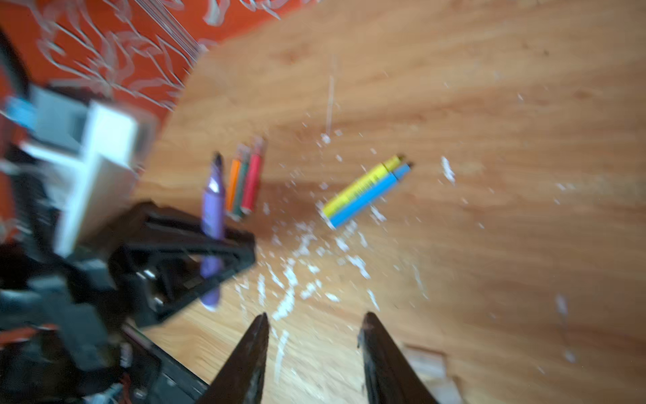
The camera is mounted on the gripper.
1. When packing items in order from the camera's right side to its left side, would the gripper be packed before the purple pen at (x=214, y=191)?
yes
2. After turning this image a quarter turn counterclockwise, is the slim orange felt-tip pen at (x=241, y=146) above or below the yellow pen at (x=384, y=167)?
below
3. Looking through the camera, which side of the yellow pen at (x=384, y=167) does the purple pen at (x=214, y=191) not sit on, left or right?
right
